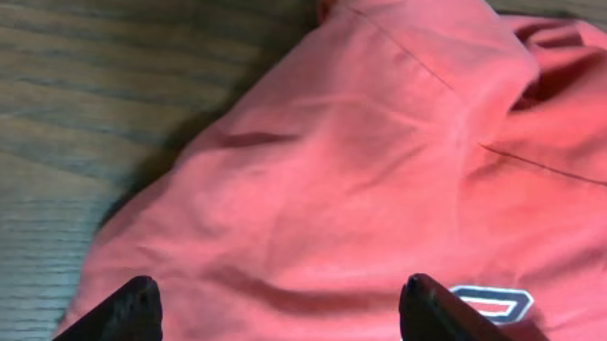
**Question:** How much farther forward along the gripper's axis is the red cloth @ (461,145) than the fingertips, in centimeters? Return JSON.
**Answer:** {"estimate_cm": 8.7}

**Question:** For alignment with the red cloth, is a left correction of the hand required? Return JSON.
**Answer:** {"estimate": false}

